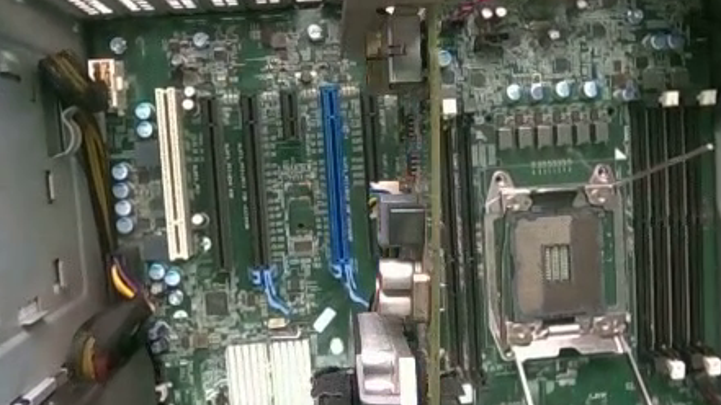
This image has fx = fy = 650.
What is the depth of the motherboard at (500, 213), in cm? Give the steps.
Actual size ≈ 31.8 cm
Endpoints: (117, 219), (712, 210)
Apparent size = sqrt((712 - 117)^2 + (219 - 210)^2) = 595 px
Depth = focal length * actual size / apparent size = 650 * 31.8 / 595 = 34.7 cm
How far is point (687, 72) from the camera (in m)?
0.343
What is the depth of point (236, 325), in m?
0.339
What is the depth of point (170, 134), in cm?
32.0
